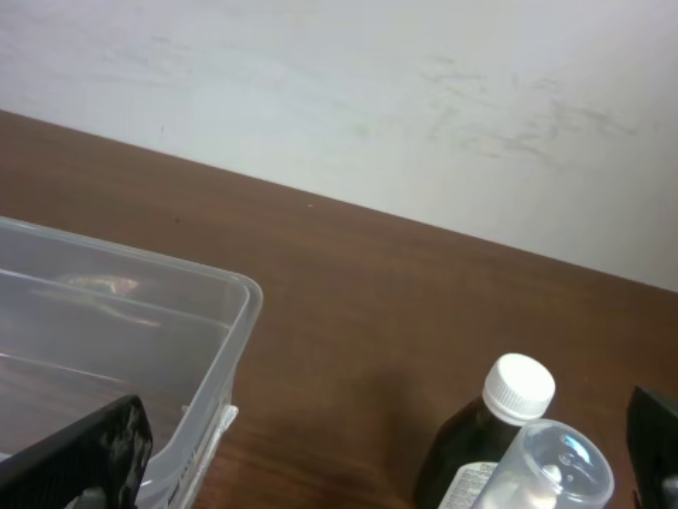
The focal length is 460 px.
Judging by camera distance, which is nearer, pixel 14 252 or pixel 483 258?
pixel 14 252

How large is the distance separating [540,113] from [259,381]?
0.445 m

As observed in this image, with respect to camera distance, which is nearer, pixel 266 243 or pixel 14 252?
pixel 14 252

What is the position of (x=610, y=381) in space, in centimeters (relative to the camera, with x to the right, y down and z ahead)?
(25.0, 11.6, 40.3)

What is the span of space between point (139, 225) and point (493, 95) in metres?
0.424

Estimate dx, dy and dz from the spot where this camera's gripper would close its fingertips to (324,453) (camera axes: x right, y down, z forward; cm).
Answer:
(-1.5, 9.0, 19.3)

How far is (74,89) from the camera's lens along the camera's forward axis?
0.641 metres

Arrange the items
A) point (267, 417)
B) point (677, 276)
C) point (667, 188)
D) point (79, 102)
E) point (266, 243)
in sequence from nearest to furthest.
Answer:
point (267, 417) → point (266, 243) → point (667, 188) → point (677, 276) → point (79, 102)

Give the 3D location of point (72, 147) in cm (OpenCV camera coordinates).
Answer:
(-34.2, -13.8, 61.2)

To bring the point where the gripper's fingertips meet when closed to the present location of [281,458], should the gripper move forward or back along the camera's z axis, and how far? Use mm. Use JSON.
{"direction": "forward", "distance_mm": 186}

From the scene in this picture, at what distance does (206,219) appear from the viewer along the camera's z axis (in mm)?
519

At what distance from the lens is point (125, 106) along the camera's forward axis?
637 millimetres

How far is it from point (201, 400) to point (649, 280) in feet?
2.073

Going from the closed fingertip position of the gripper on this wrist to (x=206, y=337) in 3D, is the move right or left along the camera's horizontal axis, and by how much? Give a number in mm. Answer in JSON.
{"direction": "left", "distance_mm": 81}

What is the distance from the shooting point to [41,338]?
292mm

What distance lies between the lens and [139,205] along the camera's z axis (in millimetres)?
514

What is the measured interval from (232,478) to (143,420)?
20.0 centimetres

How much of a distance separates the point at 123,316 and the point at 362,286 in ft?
0.792

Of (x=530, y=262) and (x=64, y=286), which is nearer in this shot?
(x=64, y=286)

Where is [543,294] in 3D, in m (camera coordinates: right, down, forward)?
(0.238, 0.047, 0.517)

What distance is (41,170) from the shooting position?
0.541m

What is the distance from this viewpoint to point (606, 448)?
33.0cm

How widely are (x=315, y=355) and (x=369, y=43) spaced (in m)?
0.379

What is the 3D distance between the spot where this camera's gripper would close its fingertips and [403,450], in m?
0.229

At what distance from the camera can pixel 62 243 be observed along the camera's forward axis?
0.251m

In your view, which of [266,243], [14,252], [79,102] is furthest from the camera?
[79,102]

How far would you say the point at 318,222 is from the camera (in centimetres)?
56.5
